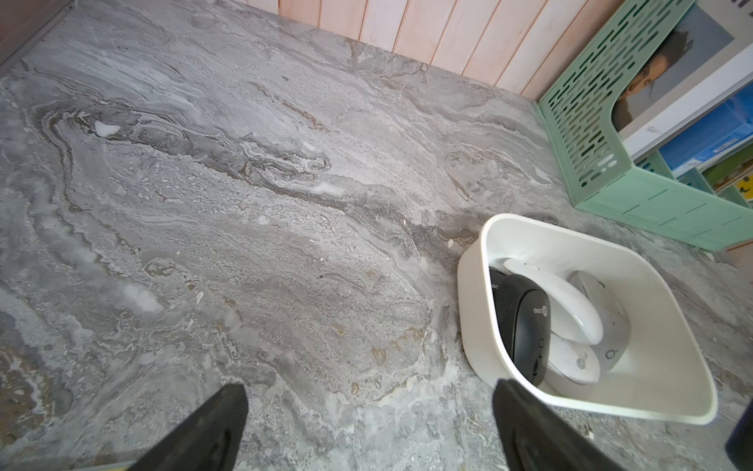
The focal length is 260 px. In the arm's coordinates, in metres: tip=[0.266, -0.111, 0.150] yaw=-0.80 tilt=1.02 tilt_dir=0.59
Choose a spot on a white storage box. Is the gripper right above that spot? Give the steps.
White storage box: pixel (660, 381)
Going straight down, the gripper lands at: (322, 398)
Offset right in the image ≈ 0.357 m
Offset up in the image ≈ 0.014 m
Image right, in the arm's axes = (cos(yaw), sin(yaw)) = (cos(-0.80), sin(-0.80)) = (0.697, -0.717)
Image up, in the arm's axes = (-sin(yaw), cos(yaw)) = (0.717, 0.697)
Move = offset right × image right + offset up × image up = 0.357 × (0.697, -0.717) + 0.014 × (0.717, 0.697) = (0.259, -0.246) m
Goal = tip + move = (0.266, -0.111) + (0.259, -0.246) = (0.525, -0.357) m
Distance to move = √(0.259² + (-0.246)²) = 0.357 m
Lined up (within 0.02 m)? 0.357 ≥ 0.02, so no
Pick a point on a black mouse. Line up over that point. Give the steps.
Black mouse: pixel (521, 300)
Going straight down, the gripper lands at: (322, 398)
Offset right in the image ≈ 0.158 m
Offset up in the image ≈ 0.068 m
Image right, in the arm's axes = (cos(yaw), sin(yaw)) = (cos(-0.80), sin(-0.80)) = (0.697, -0.717)
Image up, in the arm's axes = (-sin(yaw), cos(yaw)) = (0.717, 0.697)
Move = offset right × image right + offset up × image up = 0.158 × (0.697, -0.717) + 0.068 × (0.717, 0.697) = (0.159, -0.066) m
Goal = tip + move = (0.266, -0.111) + (0.159, -0.066) = (0.425, -0.177) m
Distance to move = √(0.159² + (-0.066)²) = 0.172 m
Already lined up (within 0.02 m)? 0.172 ≥ 0.02, so no
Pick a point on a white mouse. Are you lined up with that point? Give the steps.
White mouse: pixel (576, 321)
Going straight down, the gripper lands at: (322, 398)
Offset right in the image ≈ 0.227 m
Offset up in the image ≈ 0.058 m
Image right, in the arm's axes = (cos(yaw), sin(yaw)) = (cos(-0.80), sin(-0.80)) = (0.697, -0.717)
Image up, in the arm's axes = (-sin(yaw), cos(yaw)) = (0.717, 0.697)
Move = offset right × image right + offset up × image up = 0.227 × (0.697, -0.717) + 0.058 × (0.717, 0.697) = (0.200, -0.122) m
Goal = tip + move = (0.266, -0.111) + (0.200, -0.122) = (0.466, -0.233) m
Distance to move = √(0.200² + (-0.122)²) = 0.234 m
Lined up (within 0.02 m)? 0.234 ≥ 0.02, so no
